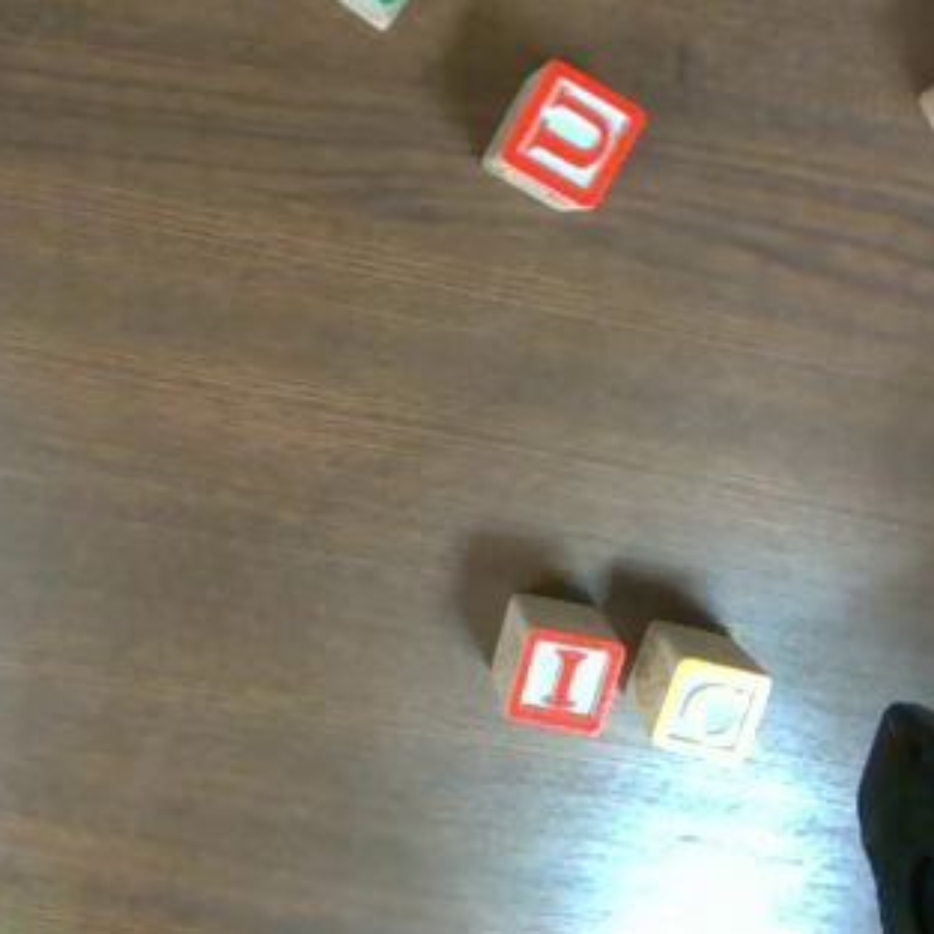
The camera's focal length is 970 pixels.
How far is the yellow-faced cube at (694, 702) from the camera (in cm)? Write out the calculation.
Physical span ≈ 3.7 cm
Opposite edges: (680, 750), (716, 636)
Span in the image = √((716 - 680)² + (750 - 636)²) = 120 px
Distance from the camera = focal length × physical span / span in the image = 970 × 3.7 / 120 = 29.9 cm
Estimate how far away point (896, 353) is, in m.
0.302
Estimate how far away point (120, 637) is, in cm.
32.4
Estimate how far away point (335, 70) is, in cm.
28.6
